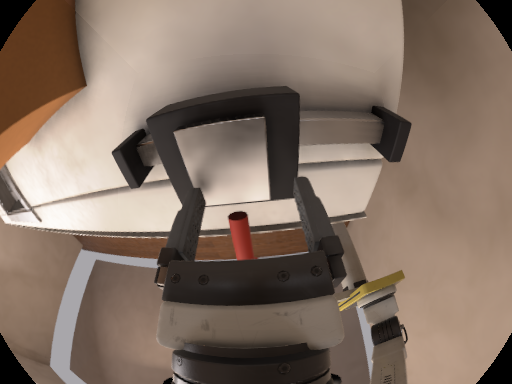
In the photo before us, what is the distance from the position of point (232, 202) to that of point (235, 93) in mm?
87

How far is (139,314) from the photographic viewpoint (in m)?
1.83

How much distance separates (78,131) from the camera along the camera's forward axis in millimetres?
153

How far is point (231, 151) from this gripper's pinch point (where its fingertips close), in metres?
0.03

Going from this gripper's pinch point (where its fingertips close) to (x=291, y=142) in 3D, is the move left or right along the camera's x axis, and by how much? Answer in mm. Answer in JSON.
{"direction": "right", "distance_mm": 32}

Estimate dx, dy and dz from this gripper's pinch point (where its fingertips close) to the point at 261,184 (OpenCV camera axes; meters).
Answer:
(0.010, -0.005, 0.004)

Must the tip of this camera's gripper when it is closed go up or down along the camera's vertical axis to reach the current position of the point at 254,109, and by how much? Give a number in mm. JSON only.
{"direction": "up", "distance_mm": 52}

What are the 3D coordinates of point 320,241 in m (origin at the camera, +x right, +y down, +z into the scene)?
(0.032, 0.025, 0.081)

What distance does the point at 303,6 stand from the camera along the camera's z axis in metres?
0.10

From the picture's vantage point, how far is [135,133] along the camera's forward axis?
160mm

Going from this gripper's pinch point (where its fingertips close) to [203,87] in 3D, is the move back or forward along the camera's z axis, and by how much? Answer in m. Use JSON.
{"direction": "forward", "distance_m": 0.021}

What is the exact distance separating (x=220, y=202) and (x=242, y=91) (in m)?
0.09

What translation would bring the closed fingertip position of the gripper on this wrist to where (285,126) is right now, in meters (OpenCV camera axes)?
(0.026, -0.044, -0.016)

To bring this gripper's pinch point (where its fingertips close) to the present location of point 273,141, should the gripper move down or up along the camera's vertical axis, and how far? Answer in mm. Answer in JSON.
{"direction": "up", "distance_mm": 35}

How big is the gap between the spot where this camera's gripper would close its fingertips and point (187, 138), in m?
0.06

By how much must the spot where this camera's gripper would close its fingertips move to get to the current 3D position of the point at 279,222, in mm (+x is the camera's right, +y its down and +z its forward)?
(46, 53, 164)

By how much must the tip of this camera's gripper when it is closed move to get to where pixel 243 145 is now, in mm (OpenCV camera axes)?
(-2, -29, -18)

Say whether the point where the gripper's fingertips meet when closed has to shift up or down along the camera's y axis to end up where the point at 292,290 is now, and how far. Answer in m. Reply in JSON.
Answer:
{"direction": "down", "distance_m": 0.037}

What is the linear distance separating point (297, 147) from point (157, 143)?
106 millimetres

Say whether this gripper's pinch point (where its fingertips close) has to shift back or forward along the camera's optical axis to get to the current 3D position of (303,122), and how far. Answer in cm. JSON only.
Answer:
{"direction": "forward", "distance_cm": 2.2}
